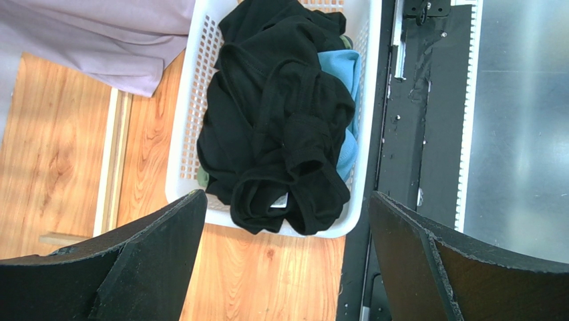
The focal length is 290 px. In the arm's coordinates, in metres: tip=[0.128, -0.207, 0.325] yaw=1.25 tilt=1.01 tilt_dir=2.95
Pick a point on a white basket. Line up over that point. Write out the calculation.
White basket: at (190, 110)
Spot straight below the gripper: (319, 198)
Offset right in the picture ~ -0.192 m
Offset up in the picture ~ 0.125 m
Picture right, in the arm's axes = (cos(yaw), sin(yaw)) = (cos(1.25), sin(1.25)) = (0.315, 0.949)
Picture up, in the arm's axes = (-sin(yaw), cos(yaw)) = (-0.949, 0.315)
Move = offset right * picture right + offset up * picture up = -0.192 * (0.315, 0.949) + 0.125 * (-0.949, 0.315) = (-0.179, -0.143) m
Goal = tip + move = (0.128, -0.207) + (-0.179, -0.143) = (-0.051, -0.350) m
Distance to move = sqrt((-0.179)**2 + (-0.143)**2) = 0.229 m
Lined up already (within 0.02 m)? 0.229 >= 0.02, so no
